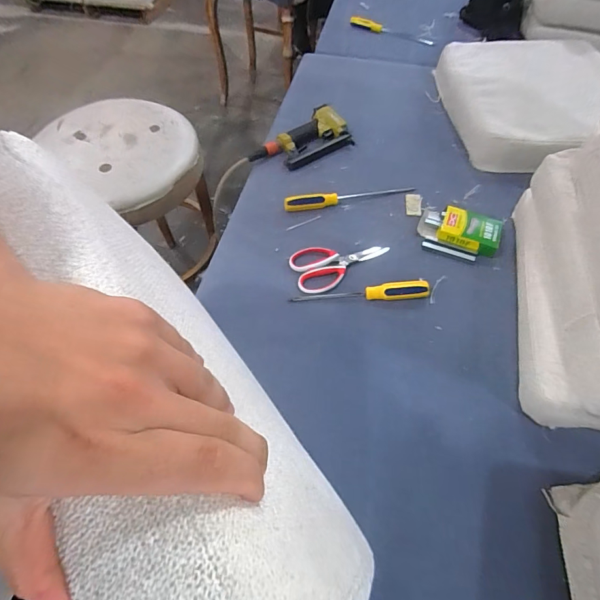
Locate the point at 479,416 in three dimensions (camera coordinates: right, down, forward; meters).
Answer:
(0.277, 0.176, 0.614)

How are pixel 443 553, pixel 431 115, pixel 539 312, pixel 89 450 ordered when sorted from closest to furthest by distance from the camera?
pixel 89 450, pixel 443 553, pixel 539 312, pixel 431 115

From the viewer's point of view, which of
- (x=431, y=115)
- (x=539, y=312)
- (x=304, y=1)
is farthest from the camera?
(x=304, y=1)

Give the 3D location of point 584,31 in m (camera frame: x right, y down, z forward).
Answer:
(0.974, -0.921, 1.238)

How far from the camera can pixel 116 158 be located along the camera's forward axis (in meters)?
1.013

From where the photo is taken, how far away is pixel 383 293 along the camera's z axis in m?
0.706

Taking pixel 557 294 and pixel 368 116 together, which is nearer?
pixel 557 294

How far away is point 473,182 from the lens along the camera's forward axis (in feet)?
2.892

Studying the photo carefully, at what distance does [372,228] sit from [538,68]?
73.3 cm

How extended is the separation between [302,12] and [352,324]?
2.154 m

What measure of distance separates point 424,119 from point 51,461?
3.664 ft

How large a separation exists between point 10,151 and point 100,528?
0.294 metres

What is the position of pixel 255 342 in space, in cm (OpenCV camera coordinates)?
(-7.4, 6.8, 67.5)

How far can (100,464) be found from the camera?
164 mm

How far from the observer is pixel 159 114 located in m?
1.115

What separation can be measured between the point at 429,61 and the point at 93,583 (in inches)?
57.58

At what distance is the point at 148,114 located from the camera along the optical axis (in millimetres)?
1116

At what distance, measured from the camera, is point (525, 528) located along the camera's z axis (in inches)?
21.27

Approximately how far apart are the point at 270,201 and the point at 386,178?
0.276m

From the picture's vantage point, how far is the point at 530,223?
74.4 cm

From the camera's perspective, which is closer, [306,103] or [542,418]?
[542,418]

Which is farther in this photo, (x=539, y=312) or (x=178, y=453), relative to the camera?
(x=539, y=312)

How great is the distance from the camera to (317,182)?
2.847ft
